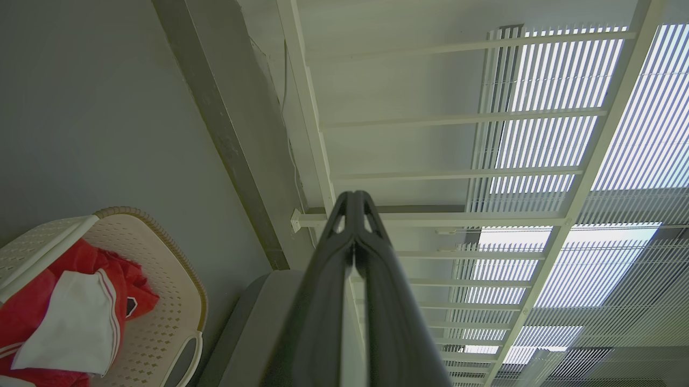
Of pixel (x=202, y=81) and the basket at (x=172, y=301), nearest the camera position is the basket at (x=172, y=301).
The camera sees pixel (x=437, y=156) at a depth of forty-three inches.
The segment joining pixel (x=337, y=87) and the basket at (x=172, y=301) has a length of thirty-two inches.
From the viewpoint of this photo, pixel (x=299, y=246) is forty-four inches away.
